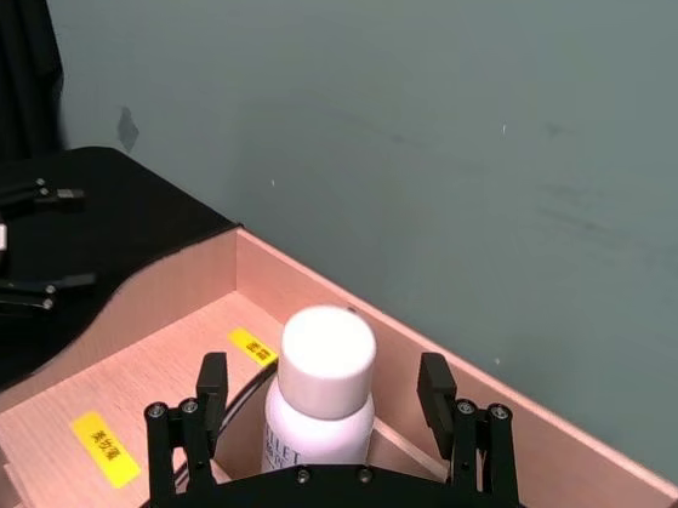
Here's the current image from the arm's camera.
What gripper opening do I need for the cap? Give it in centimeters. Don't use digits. three centimetres
